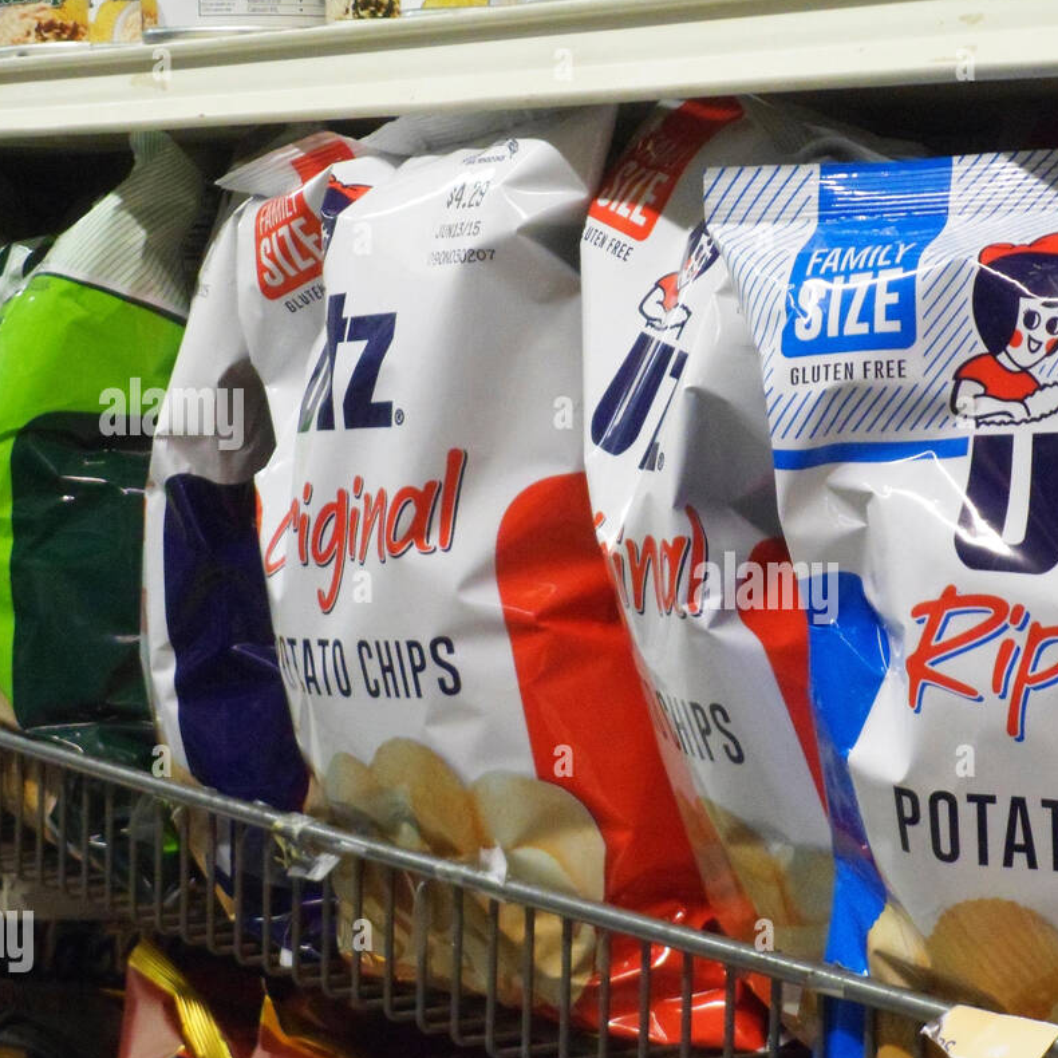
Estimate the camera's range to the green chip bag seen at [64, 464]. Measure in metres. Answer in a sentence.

I'd estimate 1.20 m.

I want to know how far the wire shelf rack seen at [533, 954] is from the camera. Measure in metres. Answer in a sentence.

It's about 1.01 m away.

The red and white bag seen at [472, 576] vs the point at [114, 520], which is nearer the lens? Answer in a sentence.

The red and white bag seen at [472, 576] is nearer.

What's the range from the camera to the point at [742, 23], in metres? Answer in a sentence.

I'd say 0.90 m.

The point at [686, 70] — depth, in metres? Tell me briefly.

Approximately 0.92 m.

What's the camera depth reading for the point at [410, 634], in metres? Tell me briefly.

1.01 m from the camera.

